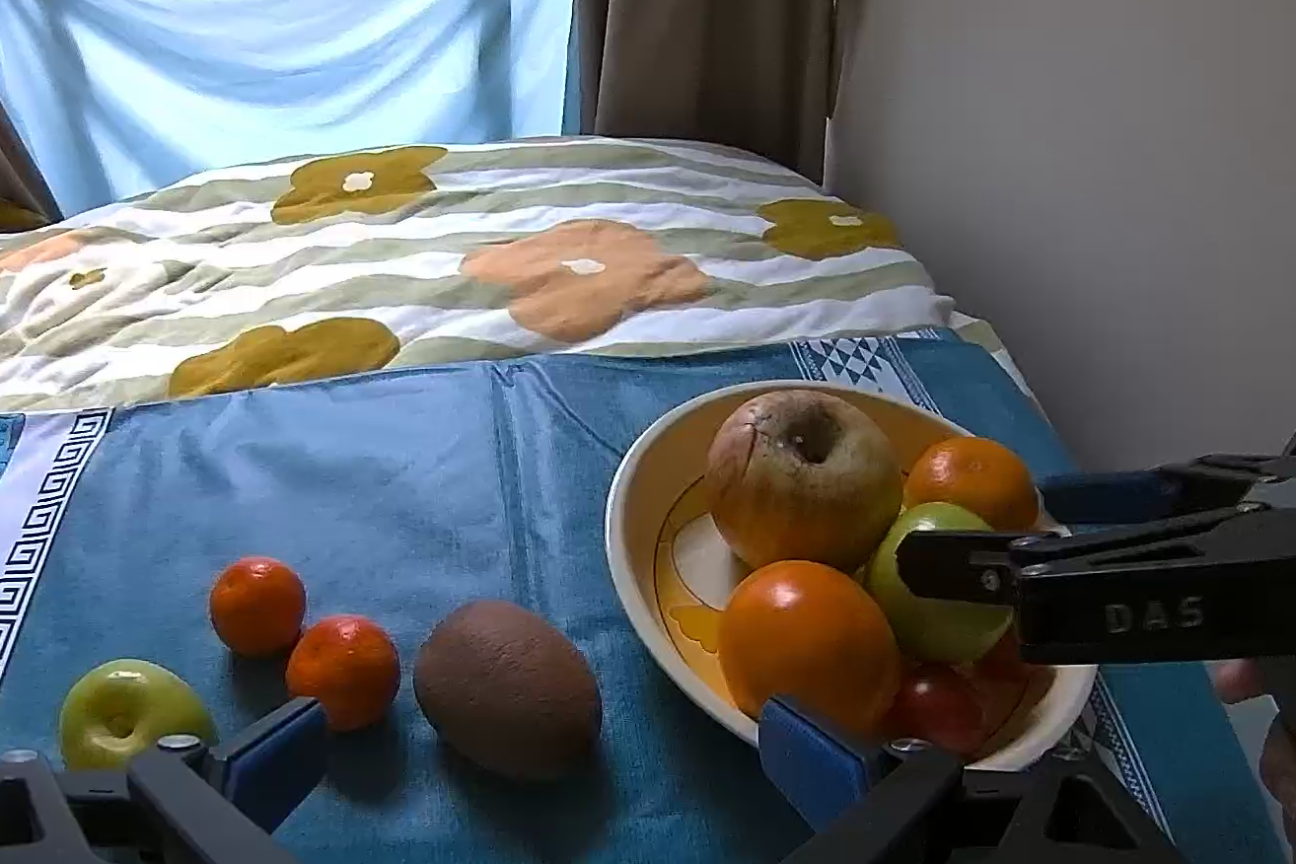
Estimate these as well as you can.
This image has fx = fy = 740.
Operator: Report the point-to-point distance between the flowered duvet at (x=459, y=270) and the kiwi at (x=508, y=689).
Options: 136 cm | 74 cm
Robot: 74 cm
Operator: So which is further, the small green apple at (x=128, y=714) or the flowered duvet at (x=459, y=270)?
Options: the small green apple | the flowered duvet
Robot: the flowered duvet
Operator: In three-dimensional space, how far apart are the blue cloth at (x=380, y=497) and the small green apple at (x=128, y=714)?
Options: 54 cm | 29 cm | 100 cm | 16 cm
Robot: 16 cm
Operator: How wide is the kiwi at (x=508, y=689) where the fingers would close on it?
Options: 11 cm | 6 cm
Robot: 6 cm
Operator: Nearer to camera: the blue cloth at (x=380, y=497), or the kiwi at (x=508, y=689)?
Options: the kiwi | the blue cloth
Robot: the kiwi
